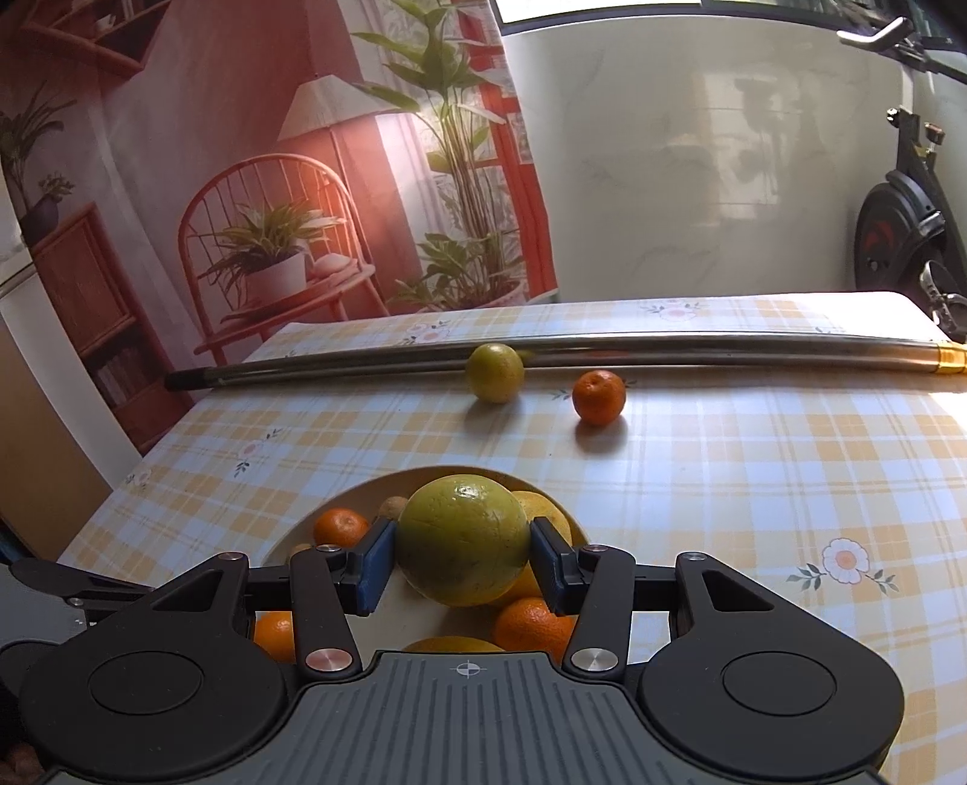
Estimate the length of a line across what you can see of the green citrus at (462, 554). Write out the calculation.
Real span ~ 4.2 cm
Opposite edges: (462, 474), (462, 606)
Span in pixels = 606 - 474 = 132 px
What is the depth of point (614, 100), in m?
1.011
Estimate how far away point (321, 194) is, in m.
0.878
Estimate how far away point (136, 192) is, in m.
0.678
